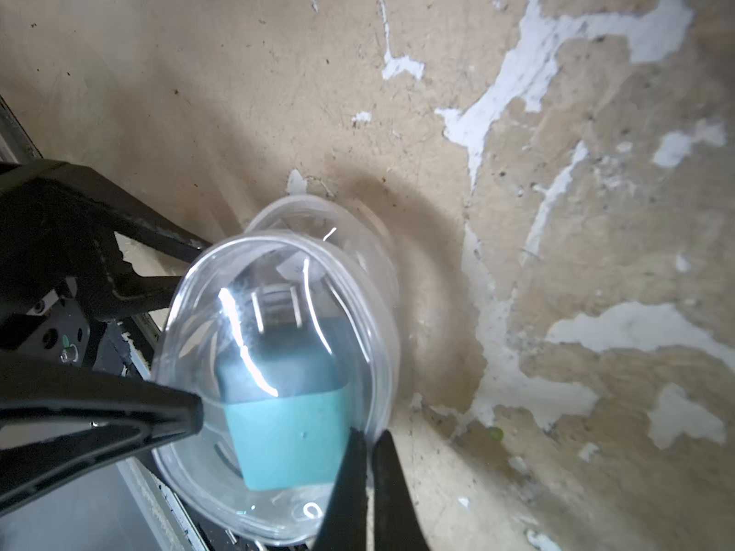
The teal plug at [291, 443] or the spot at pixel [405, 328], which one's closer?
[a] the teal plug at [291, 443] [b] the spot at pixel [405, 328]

a

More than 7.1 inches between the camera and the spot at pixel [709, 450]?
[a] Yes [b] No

b

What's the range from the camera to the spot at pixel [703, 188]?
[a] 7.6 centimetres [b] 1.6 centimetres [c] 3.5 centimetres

a

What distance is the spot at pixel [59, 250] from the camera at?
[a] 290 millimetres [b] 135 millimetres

b

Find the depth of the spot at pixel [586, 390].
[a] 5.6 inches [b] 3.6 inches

b

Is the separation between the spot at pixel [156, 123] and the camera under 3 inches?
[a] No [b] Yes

a

